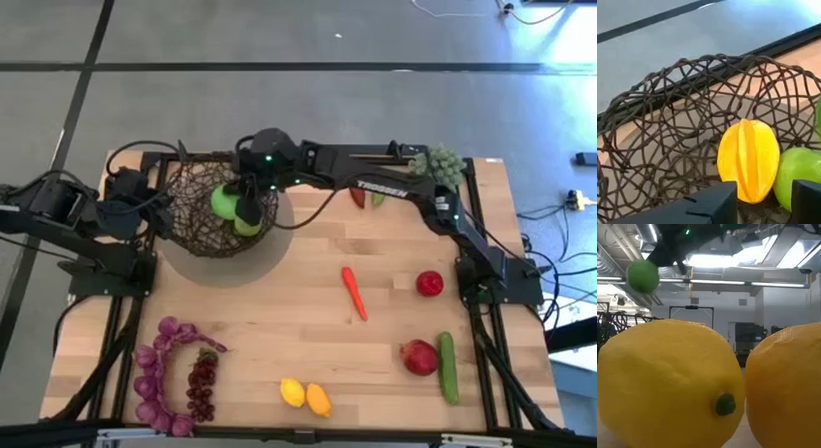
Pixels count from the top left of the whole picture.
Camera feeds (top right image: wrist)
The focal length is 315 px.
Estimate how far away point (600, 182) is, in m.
0.31
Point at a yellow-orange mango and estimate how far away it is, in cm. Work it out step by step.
Pixel: (749, 160)
Opposite edges: (717, 152), (777, 167)
Apparent size = sqrt((777 - 717)**2 + (167 - 152)**2) = 62 px
Real size ~ 7.4 cm
Depth = focal length * real size / apparent size = 315 * 7.4 / 62 = 37.6 cm
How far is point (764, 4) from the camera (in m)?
2.16
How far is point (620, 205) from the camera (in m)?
0.38
